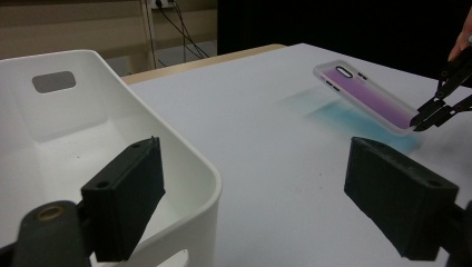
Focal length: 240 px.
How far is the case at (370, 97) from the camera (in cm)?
31.8
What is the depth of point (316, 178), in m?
0.261
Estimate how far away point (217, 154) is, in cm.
28.5
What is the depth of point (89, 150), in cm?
27.5
